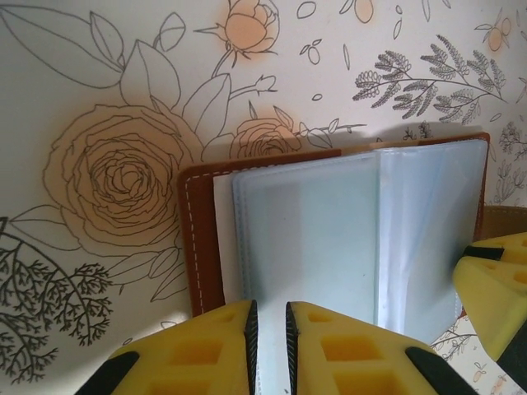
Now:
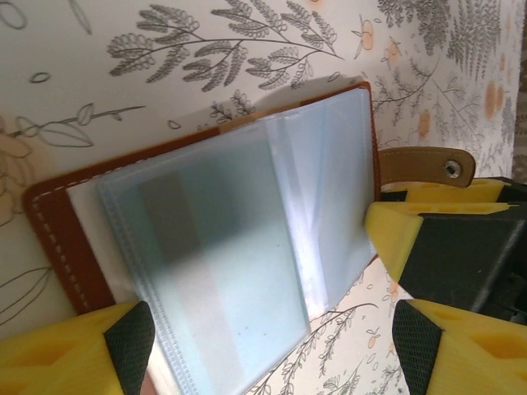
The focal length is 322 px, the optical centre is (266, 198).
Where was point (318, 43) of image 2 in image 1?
[489, 87]
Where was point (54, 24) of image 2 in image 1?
[332, 61]
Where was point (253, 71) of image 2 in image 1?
[438, 106]
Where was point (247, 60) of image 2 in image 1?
[436, 97]
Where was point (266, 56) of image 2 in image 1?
[449, 95]
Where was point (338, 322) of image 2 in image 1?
[453, 344]
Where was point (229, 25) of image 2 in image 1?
[430, 68]
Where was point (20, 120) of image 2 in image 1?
[301, 124]
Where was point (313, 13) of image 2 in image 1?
[491, 61]
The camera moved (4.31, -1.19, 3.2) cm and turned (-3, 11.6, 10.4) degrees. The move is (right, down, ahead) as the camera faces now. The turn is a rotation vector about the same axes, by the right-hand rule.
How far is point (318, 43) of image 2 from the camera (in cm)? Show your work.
In image 1: (489, 87)
Lens distortion: small
Corrected for the turn = (489, 87) rotated by (3, -11.6, -10.4) degrees = (385, 50)
Shift in x = 385 - 318 = 67 px
Pixels from centre = 385 - 266 = 119 px
Depth = (focal length * move right - pixels from centre * move ahead) / shift = (322 * 4.31 - 119 * 3.2) / 67 = (1387.82 - 380.8) / 67 = 1007.02 / 67 = 15.0 cm
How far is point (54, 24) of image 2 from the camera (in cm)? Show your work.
In image 1: (332, 61)
Lens distortion: small
Corrected for the turn = (332, 61) rotated by (3, -11.6, -10.4) degrees = (240, 39)
Shift in x = 240 - 54 = 186 px
Pixels from centre = 240 - 266 = -26 px
Depth = (focal length * move right - pixels from centre * move ahead) / shift = (322 * 4.31 - (-26) * 3.2) / 186 = (1387.82 - (-83.2)) / 186 = 1471.02 / 186 = 7.9 cm
